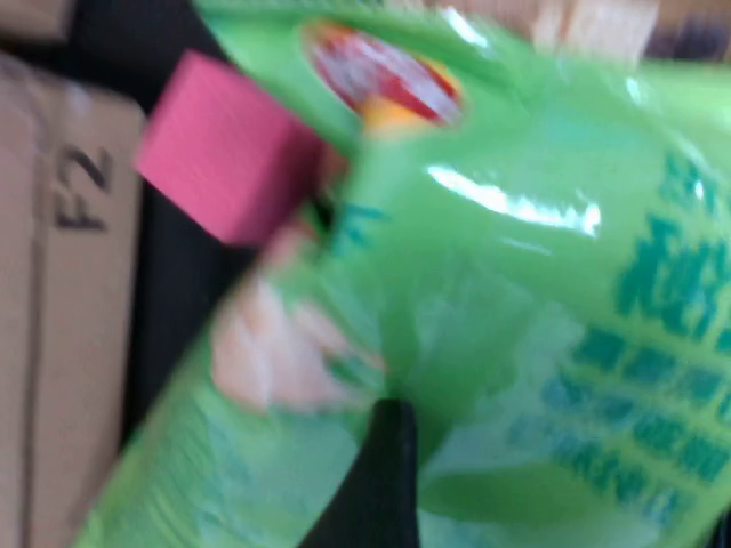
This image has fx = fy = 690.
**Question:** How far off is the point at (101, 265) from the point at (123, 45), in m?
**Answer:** approx 0.08 m

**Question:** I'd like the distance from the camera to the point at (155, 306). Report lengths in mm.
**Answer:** 252 mm, roughly.

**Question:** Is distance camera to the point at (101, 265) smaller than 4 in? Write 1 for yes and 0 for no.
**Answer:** 0

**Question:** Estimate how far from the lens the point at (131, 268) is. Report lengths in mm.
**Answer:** Approximately 257 mm.

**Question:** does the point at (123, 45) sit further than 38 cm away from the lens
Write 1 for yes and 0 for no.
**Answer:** 0

